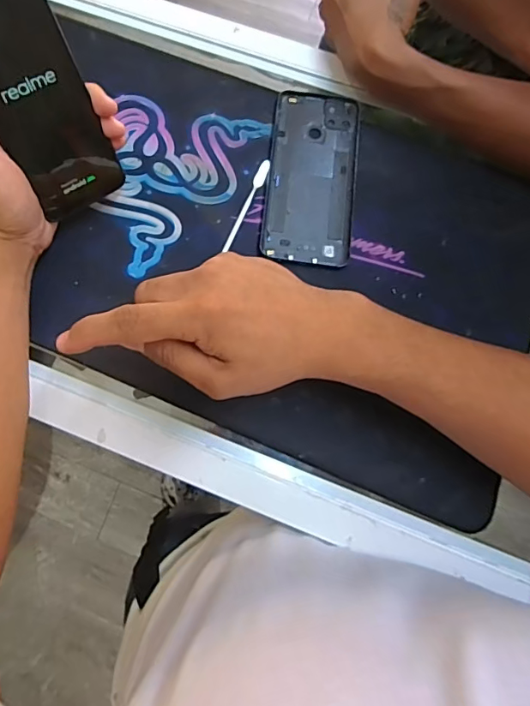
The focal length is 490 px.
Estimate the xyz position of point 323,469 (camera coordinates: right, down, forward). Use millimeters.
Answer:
(40, 82, 393)

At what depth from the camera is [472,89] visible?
1.259ft

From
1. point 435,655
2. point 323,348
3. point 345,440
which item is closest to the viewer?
point 435,655

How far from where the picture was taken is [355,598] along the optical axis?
298 millimetres

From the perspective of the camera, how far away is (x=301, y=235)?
0.412 metres

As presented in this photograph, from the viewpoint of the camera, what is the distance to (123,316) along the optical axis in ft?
0.877

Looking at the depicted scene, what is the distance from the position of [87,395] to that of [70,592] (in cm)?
114.3

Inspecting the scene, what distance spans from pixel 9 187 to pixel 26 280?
75 mm

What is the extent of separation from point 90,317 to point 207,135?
0.748 ft

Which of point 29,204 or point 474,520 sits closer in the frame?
point 29,204

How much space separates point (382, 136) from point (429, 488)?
29.5cm

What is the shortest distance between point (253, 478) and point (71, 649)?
3.847 ft

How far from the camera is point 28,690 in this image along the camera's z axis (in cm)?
125.8

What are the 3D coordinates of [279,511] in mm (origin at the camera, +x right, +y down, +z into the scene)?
(7, 110, 386)

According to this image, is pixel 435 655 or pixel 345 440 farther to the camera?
pixel 345 440

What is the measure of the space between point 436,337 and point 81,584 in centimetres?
128.2

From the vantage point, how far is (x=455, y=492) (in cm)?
40.3

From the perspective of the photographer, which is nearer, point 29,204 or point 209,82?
point 29,204

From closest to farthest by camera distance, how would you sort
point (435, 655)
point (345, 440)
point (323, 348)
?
point (435, 655)
point (323, 348)
point (345, 440)

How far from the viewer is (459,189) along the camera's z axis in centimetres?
42.8

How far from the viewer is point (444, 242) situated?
0.424 meters

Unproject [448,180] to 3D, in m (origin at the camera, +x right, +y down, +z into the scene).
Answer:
(0.157, -0.153, 0.428)

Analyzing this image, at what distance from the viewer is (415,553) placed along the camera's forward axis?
39.3cm
